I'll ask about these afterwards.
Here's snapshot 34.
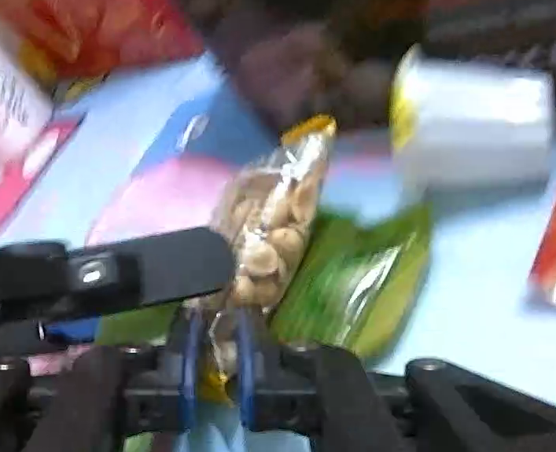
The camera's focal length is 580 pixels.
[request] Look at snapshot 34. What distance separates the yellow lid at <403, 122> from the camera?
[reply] 15.6 cm
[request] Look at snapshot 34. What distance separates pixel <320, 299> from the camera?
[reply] 16.0 cm
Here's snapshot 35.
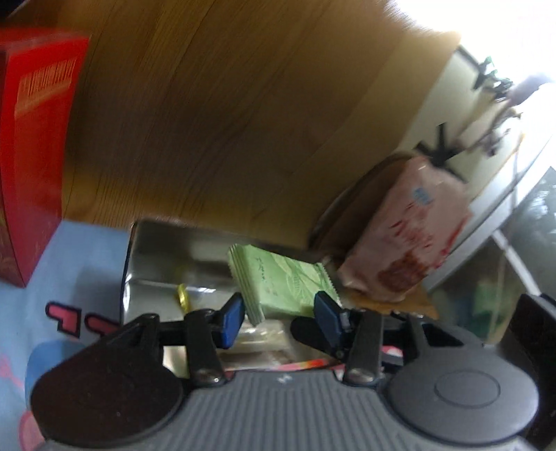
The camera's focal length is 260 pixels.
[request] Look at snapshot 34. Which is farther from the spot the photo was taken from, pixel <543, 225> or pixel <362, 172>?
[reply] pixel <362, 172>
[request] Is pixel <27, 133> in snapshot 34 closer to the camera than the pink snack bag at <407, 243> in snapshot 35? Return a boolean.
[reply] false
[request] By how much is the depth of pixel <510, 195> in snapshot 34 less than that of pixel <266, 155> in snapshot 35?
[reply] 12.4 cm
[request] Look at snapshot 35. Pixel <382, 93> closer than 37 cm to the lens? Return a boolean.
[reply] true
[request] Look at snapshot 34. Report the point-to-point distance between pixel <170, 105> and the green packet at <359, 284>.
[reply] 18.9 cm
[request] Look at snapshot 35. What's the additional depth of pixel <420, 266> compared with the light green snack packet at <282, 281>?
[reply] 22.5 cm
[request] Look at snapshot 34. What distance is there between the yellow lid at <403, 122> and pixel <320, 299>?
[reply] 5.4 cm
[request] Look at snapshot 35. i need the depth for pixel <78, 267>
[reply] 18.5 cm
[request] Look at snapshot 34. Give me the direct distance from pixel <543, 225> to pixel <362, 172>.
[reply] 7.0 cm
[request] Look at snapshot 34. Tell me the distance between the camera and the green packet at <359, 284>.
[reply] 15.6 cm
